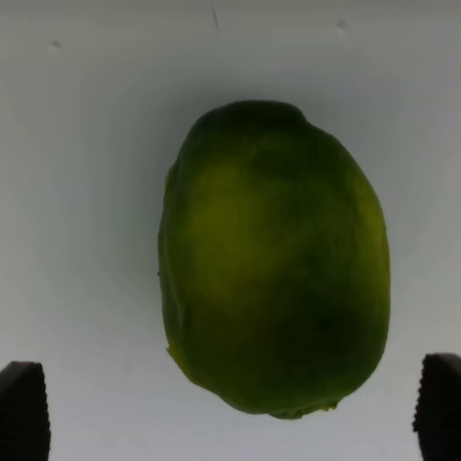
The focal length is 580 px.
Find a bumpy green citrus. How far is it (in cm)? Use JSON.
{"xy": [276, 260], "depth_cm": 11.8}
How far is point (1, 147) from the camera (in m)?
0.166
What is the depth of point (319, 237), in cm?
12.2
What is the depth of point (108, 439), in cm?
17.7
